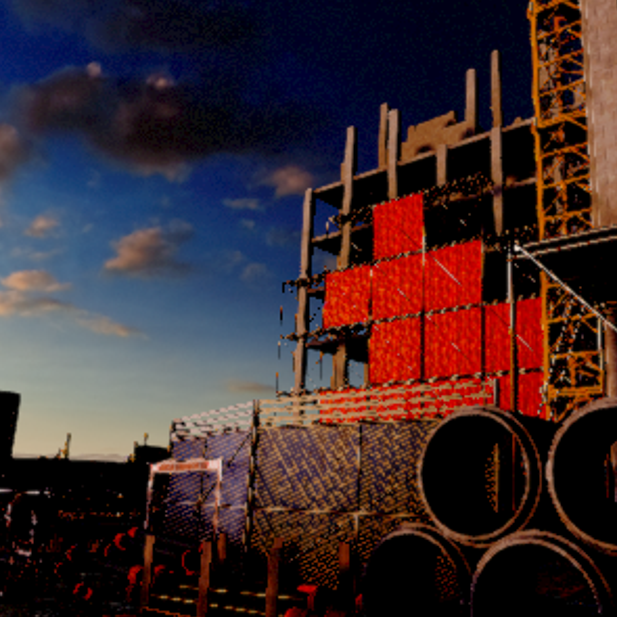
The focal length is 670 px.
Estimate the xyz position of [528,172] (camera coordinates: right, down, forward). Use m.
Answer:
(14.75, -9.01, 43.53)

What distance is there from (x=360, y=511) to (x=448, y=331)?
100ft

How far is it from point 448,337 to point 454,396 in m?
30.7

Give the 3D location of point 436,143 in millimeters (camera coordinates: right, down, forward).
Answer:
(9675, -12271, 49538)

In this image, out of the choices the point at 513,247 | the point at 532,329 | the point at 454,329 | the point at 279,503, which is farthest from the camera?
the point at 454,329

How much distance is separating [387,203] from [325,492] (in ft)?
118

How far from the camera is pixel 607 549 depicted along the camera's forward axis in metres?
4.87

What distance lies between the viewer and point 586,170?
121 ft

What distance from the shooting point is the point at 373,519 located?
8192 mm

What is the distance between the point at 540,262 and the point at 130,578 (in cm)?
675

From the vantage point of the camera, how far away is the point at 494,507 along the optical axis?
7.13m

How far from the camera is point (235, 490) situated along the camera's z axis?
34.0 feet

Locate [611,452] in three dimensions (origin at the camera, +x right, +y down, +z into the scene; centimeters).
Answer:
(456, 218, 958)

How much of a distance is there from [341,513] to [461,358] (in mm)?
29548

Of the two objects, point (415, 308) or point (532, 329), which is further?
point (415, 308)

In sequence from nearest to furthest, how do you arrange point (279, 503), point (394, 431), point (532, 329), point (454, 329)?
point (394, 431) < point (279, 503) < point (532, 329) < point (454, 329)

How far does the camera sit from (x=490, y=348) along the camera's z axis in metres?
35.7

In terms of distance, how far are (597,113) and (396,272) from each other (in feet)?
101

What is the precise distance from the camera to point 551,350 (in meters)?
21.9

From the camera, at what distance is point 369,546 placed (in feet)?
26.7

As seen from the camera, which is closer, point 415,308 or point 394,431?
point 394,431

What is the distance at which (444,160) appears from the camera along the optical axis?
43.4 meters

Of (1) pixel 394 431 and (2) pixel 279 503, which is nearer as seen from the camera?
(1) pixel 394 431
